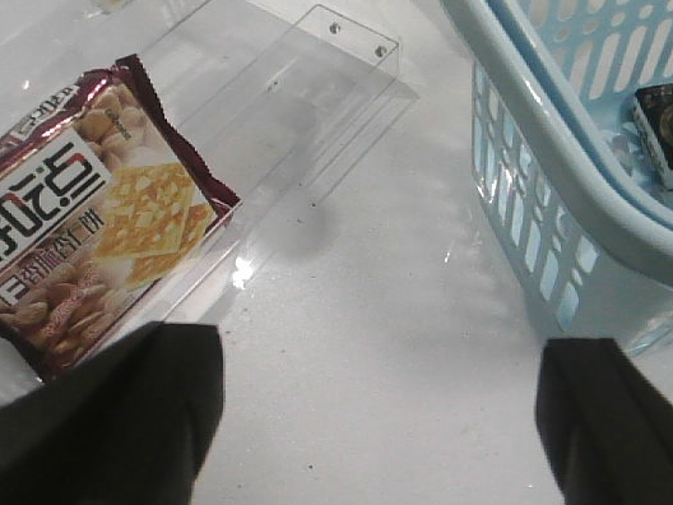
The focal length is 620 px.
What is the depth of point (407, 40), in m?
0.51
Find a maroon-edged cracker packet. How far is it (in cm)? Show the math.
Pixel: (98, 197)
Edge pixels: (10, 131), (142, 293)
Apparent size = √((142 − 10)² + (293 − 131)²) = 209 px
Real size ≈ 11.0 cm
Distance = focal length × real size / apparent size = 620 × 11.0 / 209 = 32.6 cm
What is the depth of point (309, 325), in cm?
38.2
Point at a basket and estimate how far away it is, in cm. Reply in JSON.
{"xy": [634, 263], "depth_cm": 20.2}
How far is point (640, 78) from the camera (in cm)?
43.8
